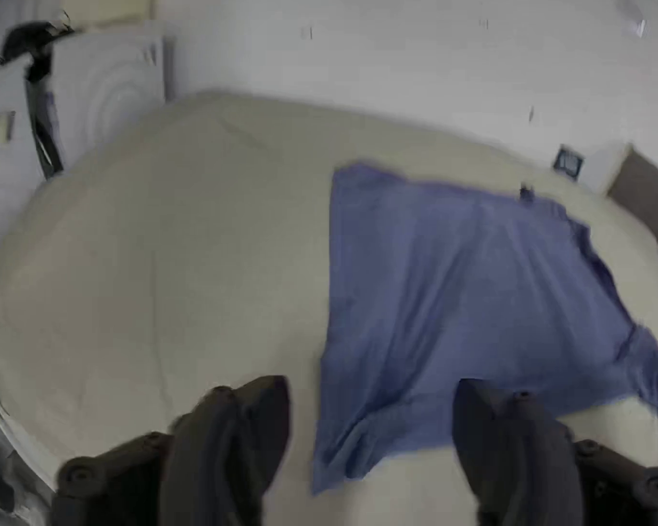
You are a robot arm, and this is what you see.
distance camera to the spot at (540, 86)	72.6 cm
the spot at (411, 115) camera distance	95.8 cm
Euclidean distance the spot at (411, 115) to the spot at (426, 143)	33.3 cm
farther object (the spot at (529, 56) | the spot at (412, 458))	the spot at (529, 56)
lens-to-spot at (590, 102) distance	66.8 cm
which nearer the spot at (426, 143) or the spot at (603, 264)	the spot at (603, 264)
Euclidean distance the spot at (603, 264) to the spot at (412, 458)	53.3 cm
